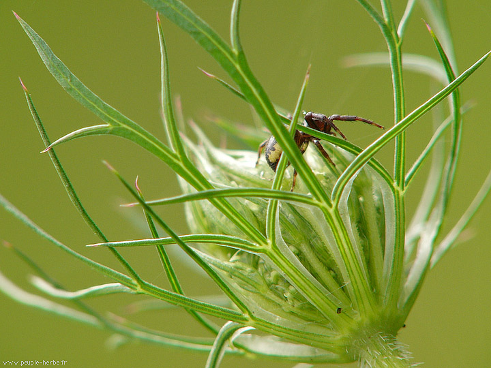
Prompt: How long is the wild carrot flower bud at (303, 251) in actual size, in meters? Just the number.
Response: 0.024

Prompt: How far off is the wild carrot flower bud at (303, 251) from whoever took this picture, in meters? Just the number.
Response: 0.050

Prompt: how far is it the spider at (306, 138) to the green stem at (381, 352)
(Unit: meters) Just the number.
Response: 0.021

